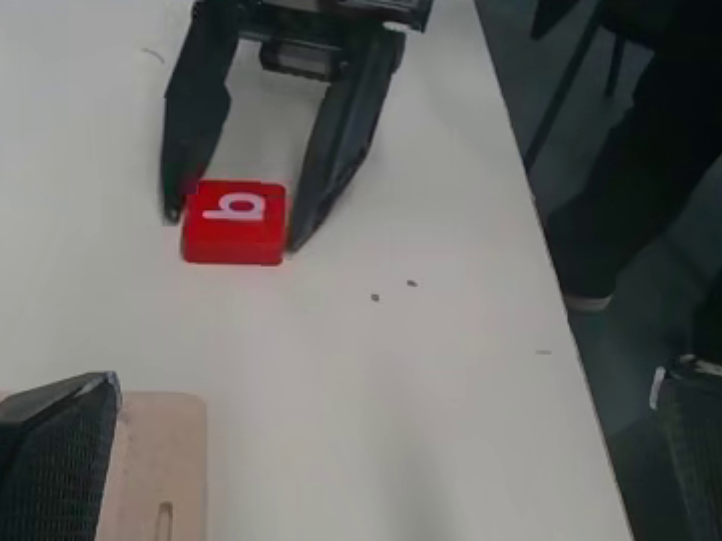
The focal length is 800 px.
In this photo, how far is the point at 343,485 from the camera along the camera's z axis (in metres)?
0.20

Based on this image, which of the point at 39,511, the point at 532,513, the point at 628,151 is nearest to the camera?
the point at 39,511

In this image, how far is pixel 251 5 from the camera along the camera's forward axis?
277mm

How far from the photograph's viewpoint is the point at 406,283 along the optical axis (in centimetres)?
26.1

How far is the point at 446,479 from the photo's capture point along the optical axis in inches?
8.23

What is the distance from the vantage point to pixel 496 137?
1.083ft

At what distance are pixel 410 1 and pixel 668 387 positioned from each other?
0.19 metres

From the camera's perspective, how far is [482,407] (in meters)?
0.23

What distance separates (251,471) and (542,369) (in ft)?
0.31

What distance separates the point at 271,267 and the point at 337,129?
50mm

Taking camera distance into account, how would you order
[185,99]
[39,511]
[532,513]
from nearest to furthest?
[39,511] → [532,513] → [185,99]

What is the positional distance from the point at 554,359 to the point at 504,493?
54mm

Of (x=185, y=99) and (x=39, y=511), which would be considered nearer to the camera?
(x=39, y=511)

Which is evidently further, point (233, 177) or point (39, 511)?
point (233, 177)

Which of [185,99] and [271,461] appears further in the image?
[185,99]

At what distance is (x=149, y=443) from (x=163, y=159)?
0.352 feet

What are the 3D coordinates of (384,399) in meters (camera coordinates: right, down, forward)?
(0.006, 0.037, 0.226)

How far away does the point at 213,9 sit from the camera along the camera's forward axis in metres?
0.28

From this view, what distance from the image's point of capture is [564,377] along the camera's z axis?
0.793ft

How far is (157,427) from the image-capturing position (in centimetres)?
20.7

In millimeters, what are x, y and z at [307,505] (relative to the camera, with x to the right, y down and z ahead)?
(-14, 60, 197)

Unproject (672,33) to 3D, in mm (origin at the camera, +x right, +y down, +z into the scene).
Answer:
(351, -268, 926)

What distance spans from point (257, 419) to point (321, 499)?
1.19 inches
